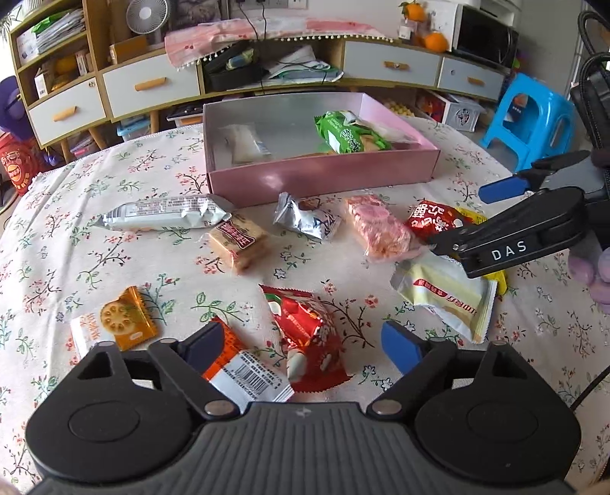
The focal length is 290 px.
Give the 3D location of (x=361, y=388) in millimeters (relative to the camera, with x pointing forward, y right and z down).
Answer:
(160, 37, 80)

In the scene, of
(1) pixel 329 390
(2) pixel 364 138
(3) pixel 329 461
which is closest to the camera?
(3) pixel 329 461

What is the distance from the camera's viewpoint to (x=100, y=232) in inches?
9.38

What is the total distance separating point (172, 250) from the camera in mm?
225

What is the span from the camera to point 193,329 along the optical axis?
181 mm

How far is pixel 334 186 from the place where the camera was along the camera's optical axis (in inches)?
10.82

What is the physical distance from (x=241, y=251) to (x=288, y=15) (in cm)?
123.1

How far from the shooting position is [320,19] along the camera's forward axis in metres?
0.795

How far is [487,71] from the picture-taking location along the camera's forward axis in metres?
0.951

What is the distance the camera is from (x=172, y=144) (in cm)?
34.8

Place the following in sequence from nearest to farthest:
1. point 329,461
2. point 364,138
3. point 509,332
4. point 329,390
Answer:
point 329,461
point 329,390
point 509,332
point 364,138

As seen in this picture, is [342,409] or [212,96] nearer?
[342,409]

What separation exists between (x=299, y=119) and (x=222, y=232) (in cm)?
26.8

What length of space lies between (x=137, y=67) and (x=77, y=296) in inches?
37.28

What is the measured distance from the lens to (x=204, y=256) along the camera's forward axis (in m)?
0.222

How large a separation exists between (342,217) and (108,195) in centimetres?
27.3

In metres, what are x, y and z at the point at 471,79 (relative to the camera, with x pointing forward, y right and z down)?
(0.992, 0.825, -0.875)

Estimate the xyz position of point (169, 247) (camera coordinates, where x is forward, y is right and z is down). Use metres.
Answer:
(0.227, -0.115, -0.010)

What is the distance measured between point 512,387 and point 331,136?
1.031 ft

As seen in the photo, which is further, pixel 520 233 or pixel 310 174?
pixel 310 174

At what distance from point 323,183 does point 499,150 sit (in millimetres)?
1334

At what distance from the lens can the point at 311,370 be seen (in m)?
0.140
